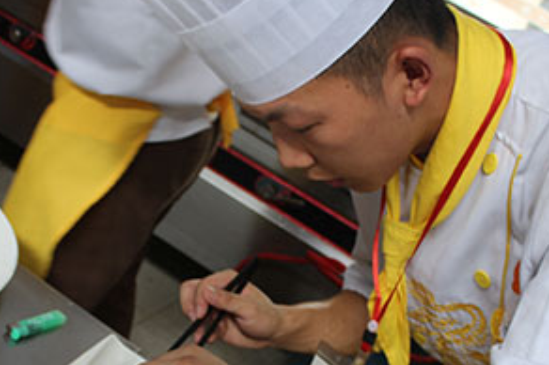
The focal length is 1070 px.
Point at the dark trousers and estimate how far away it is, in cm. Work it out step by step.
Location: (126, 228)
Endpoints: (78, 303), (215, 125)
Apparent size = √((215 - 78)² + (303 - 125)²) = 225 px
Physical size ≈ 31.5 cm
Depth = focal length · physical size / apparent size = 1070 · 31.5 / 225 = 149.8 cm
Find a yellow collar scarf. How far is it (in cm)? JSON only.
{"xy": [440, 177], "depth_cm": 110.5}
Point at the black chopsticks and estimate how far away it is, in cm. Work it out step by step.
Location: (213, 311)
Endpoints: (170, 350), (256, 258)
Apparent size = √((256 - 170)² + (350 - 258)²) = 126 px
Physical size ≈ 15.2 cm
Depth = focal length · physical size / apparent size = 1070 · 15.2 / 126 = 129.1 cm
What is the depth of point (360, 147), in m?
1.034
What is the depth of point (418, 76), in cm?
101.8
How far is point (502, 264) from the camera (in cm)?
111.4
